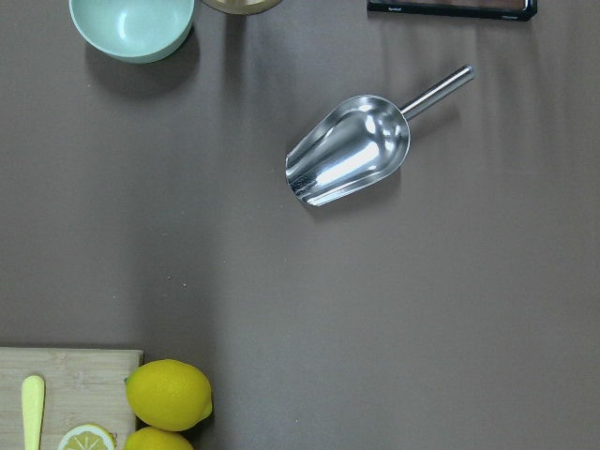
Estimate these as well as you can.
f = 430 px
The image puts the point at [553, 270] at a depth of 0.513 m.
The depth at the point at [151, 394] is 0.427 m.
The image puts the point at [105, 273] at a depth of 0.490 m.
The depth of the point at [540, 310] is 0.508 m.
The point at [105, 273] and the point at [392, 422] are 0.364 m apart.
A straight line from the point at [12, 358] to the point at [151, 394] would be 0.166 m long.
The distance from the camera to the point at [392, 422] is 0.486 m.
